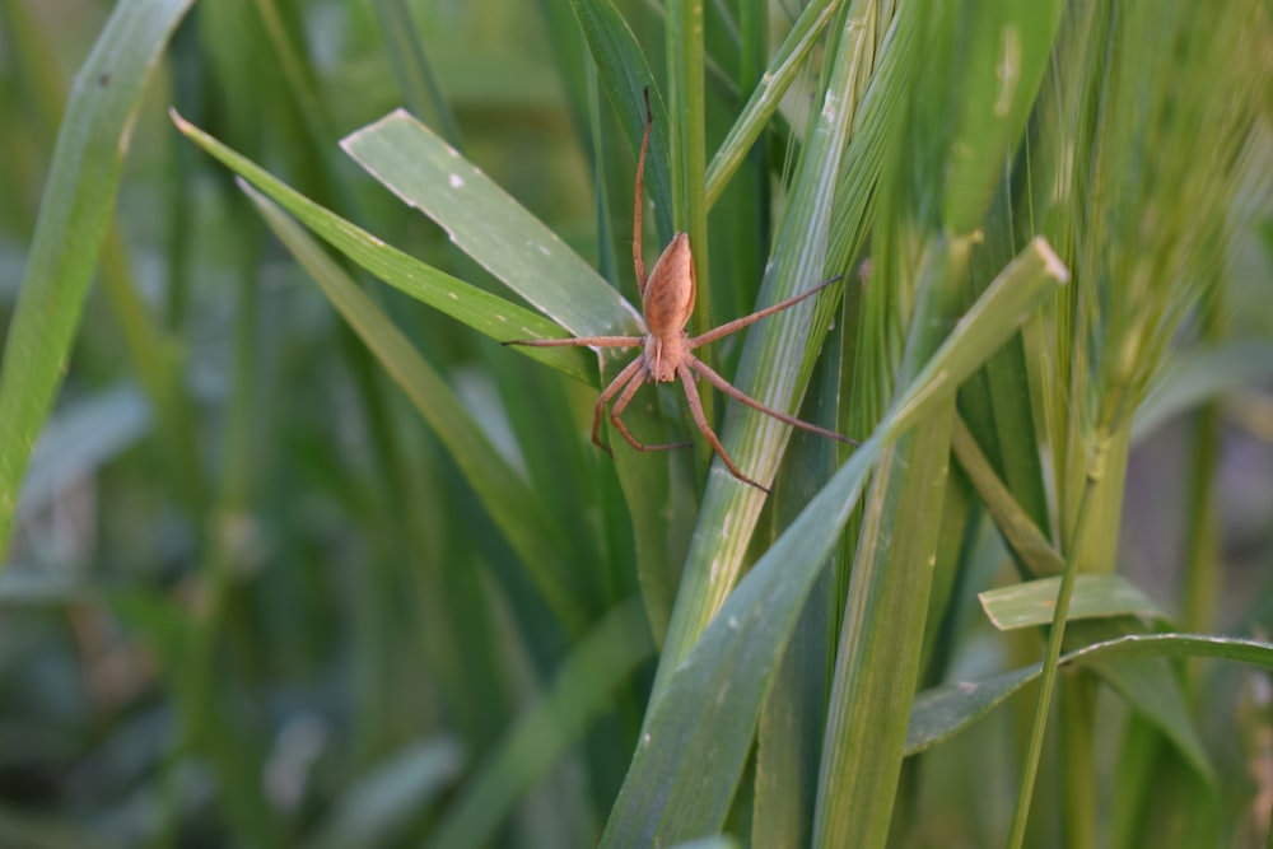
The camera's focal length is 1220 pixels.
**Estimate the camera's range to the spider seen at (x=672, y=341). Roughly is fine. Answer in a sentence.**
The depth is 0.11 m.

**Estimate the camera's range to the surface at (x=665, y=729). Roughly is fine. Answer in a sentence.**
The depth is 0.09 m.

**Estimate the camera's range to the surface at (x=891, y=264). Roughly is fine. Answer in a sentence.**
The depth is 0.09 m.

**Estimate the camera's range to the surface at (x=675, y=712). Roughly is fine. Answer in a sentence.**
The depth is 0.09 m.

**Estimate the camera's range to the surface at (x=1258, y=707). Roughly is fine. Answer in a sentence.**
The depth is 0.13 m.

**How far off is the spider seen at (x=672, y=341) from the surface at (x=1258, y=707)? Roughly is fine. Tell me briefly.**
0.08 m or so.

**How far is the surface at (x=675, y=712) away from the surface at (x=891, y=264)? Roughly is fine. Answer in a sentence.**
They're about 0.04 m apart.

